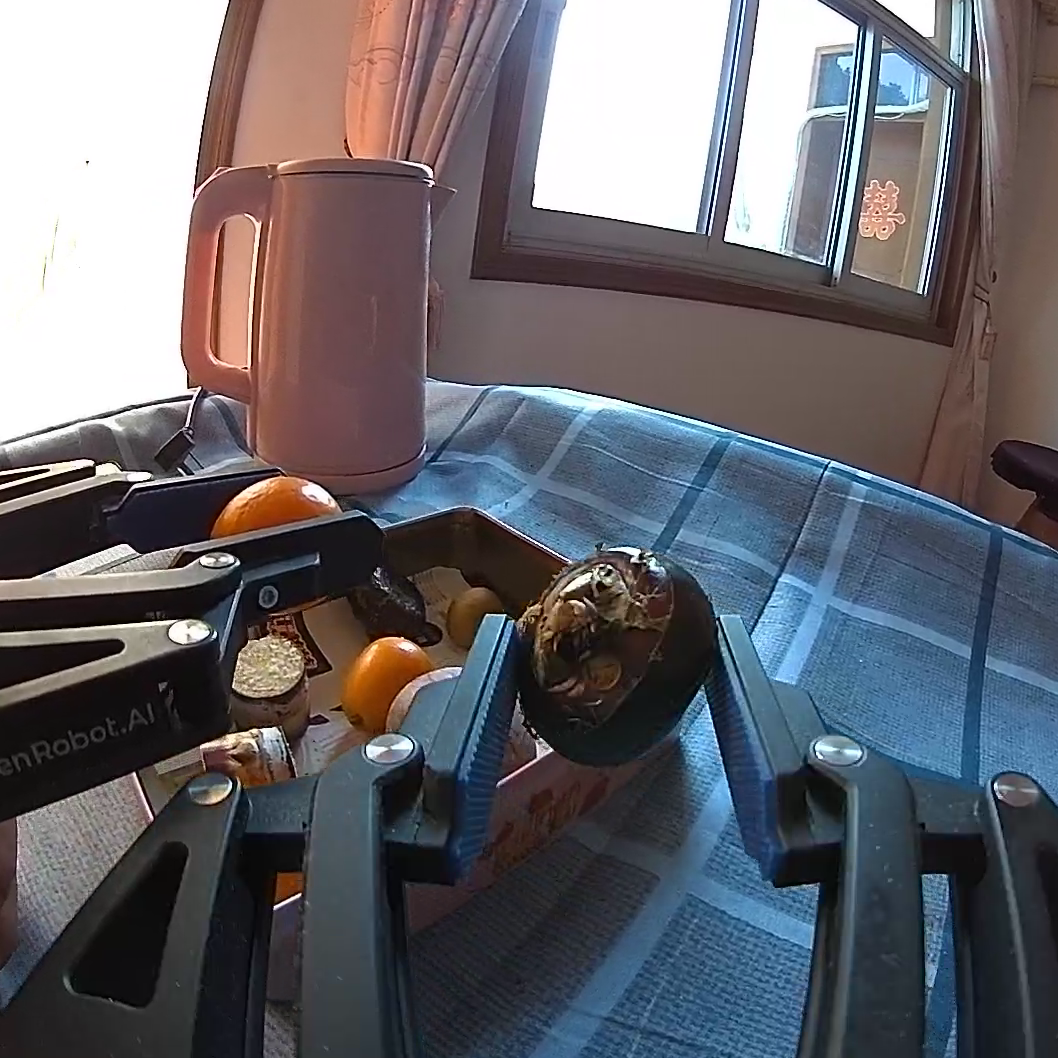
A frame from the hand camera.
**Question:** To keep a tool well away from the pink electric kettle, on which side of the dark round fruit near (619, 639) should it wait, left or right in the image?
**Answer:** right

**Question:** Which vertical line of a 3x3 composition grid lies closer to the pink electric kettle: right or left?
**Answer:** left

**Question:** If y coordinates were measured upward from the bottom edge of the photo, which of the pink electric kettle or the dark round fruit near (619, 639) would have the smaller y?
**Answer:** the dark round fruit

